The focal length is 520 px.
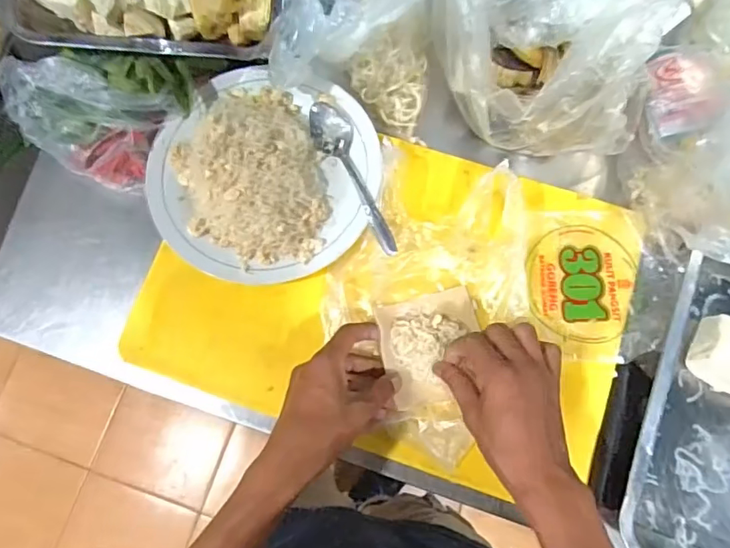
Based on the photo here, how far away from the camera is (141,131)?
49.7 centimetres

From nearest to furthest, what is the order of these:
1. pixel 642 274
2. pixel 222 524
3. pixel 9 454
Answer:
1. pixel 222 524
2. pixel 642 274
3. pixel 9 454

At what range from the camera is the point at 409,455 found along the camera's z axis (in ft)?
1.514

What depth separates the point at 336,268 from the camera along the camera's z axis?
484 mm

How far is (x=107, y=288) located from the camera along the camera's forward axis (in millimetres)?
511

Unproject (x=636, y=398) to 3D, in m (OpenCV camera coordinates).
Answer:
(0.240, 0.110, 0.459)

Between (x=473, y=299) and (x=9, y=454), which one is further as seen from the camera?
(x=9, y=454)

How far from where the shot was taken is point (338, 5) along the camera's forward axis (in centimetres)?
52.0

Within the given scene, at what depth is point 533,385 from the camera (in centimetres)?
38.9

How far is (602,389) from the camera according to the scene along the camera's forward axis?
47.5cm

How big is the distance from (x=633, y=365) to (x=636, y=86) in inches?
10.42

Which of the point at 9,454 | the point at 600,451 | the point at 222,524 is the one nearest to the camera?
the point at 222,524

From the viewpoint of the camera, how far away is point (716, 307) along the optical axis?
51.0 cm

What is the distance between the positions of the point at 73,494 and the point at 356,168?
3.887 feet

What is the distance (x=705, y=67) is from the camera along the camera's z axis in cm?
48.7

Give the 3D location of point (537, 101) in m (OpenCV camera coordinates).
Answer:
(0.144, -0.144, 0.435)

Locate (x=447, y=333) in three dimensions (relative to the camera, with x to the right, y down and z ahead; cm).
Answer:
(7.5, 5.4, 46.9)

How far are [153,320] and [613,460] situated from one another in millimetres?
432

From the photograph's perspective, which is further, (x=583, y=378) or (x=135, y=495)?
(x=135, y=495)

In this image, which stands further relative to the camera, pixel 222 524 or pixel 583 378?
pixel 583 378

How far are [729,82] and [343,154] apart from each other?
0.345 m

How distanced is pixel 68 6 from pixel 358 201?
0.317 meters

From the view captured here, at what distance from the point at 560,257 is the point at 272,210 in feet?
0.901
